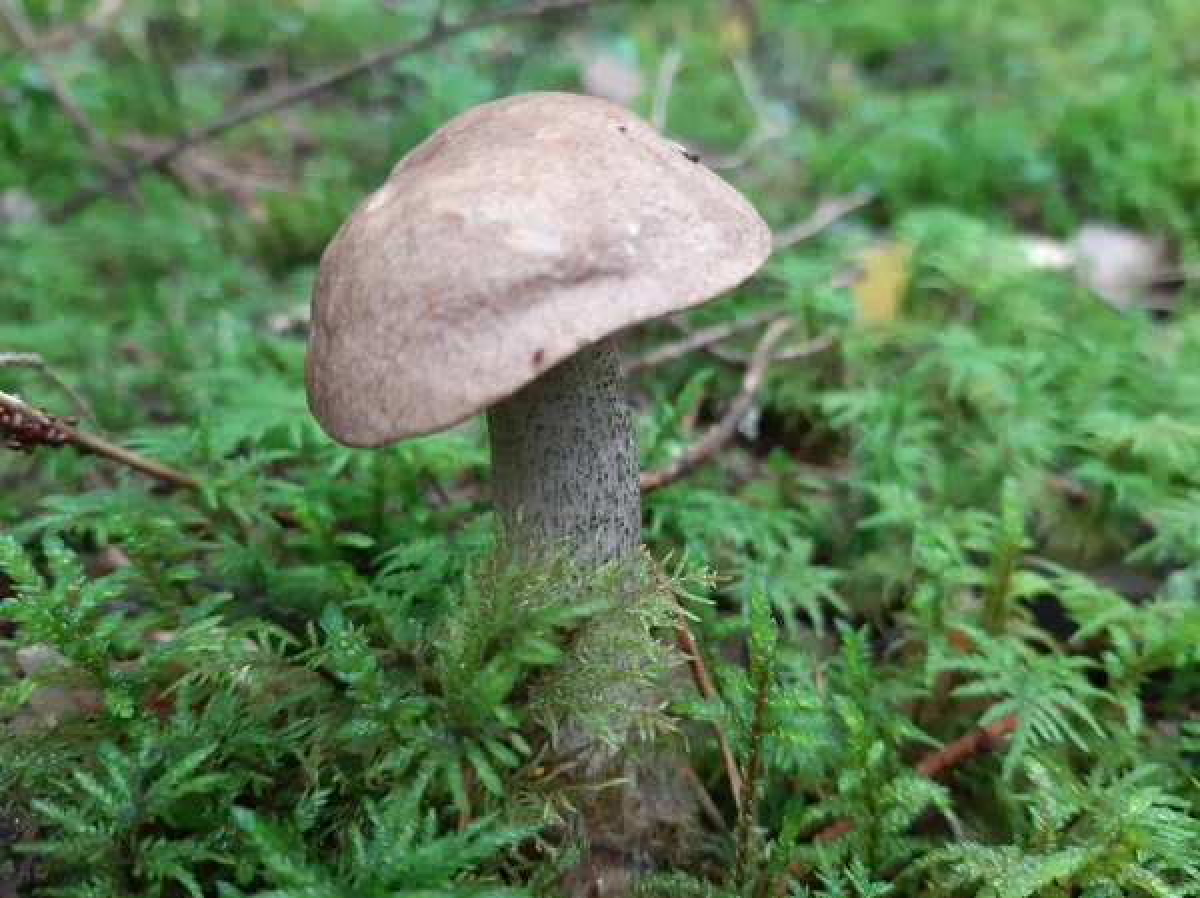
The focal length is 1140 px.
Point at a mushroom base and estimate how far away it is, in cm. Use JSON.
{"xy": [569, 461], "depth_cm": 16.8}
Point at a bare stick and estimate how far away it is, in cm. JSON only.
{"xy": [931, 771], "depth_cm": 18.4}
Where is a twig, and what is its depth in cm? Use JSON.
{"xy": [709, 697], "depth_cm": 18.6}
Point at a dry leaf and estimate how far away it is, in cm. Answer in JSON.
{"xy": [1119, 263], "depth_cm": 34.3}
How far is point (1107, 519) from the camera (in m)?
0.23
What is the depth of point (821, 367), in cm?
27.2
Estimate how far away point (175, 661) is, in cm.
17.3
